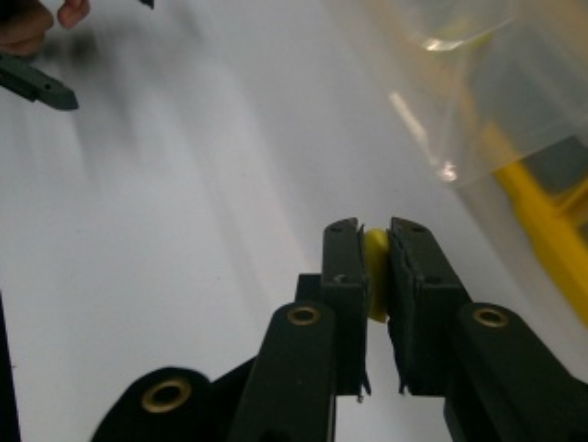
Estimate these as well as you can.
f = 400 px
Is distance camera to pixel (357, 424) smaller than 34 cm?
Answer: Yes
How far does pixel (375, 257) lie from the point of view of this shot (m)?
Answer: 0.096 m
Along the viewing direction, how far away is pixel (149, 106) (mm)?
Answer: 322 mm
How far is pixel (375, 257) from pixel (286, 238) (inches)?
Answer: 6.6 in
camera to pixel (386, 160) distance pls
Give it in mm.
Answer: 270 mm
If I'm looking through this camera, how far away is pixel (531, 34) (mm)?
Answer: 165 mm
